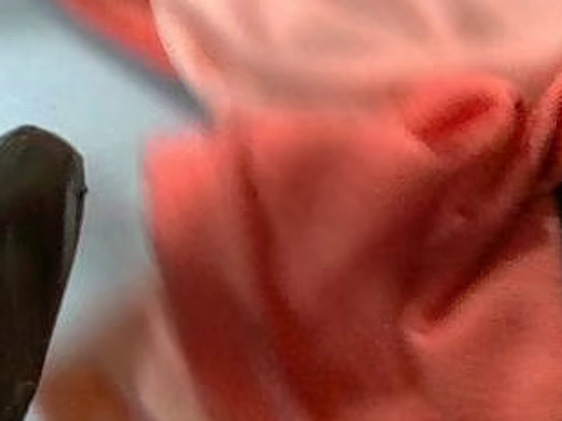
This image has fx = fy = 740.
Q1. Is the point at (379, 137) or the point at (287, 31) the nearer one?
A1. the point at (379, 137)

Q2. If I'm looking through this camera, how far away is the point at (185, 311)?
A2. about 102mm

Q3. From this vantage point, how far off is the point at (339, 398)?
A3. about 98mm

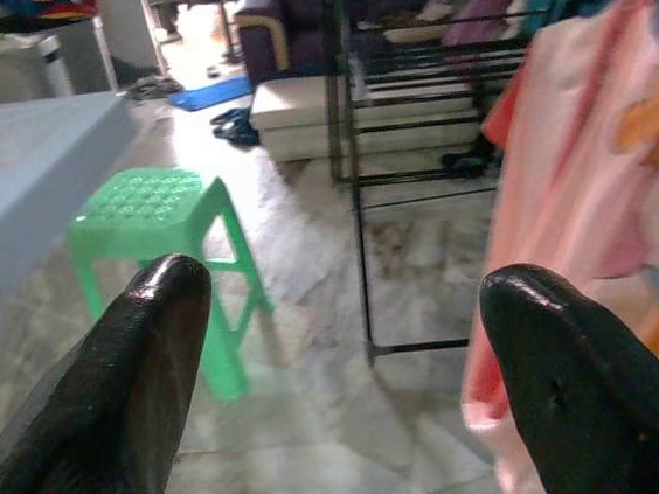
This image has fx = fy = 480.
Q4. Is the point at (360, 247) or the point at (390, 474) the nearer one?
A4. the point at (390, 474)

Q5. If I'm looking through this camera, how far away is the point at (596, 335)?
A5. about 70mm

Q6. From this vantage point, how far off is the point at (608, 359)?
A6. about 67mm

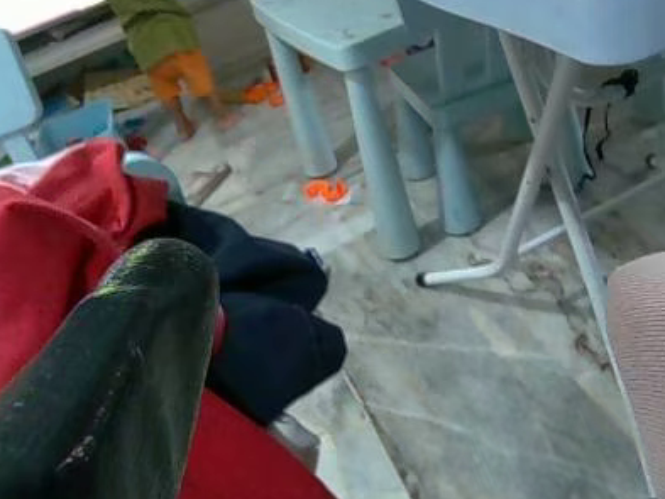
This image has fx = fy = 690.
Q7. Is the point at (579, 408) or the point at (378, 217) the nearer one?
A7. the point at (579, 408)

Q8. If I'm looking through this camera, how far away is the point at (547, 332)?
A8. about 1118mm

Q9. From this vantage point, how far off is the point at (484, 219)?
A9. about 1380mm

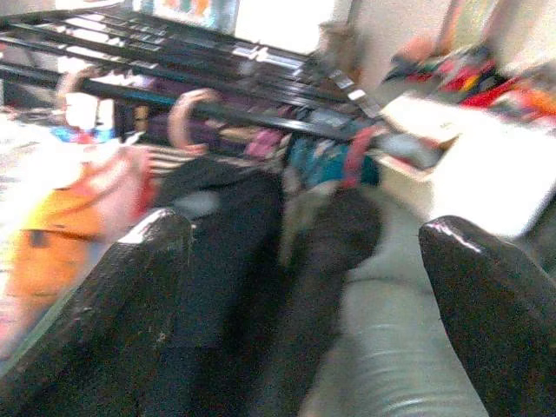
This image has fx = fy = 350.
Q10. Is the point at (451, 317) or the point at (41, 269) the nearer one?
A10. the point at (451, 317)

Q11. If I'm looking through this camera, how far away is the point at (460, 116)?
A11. about 853mm

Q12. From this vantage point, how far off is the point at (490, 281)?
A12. about 72mm

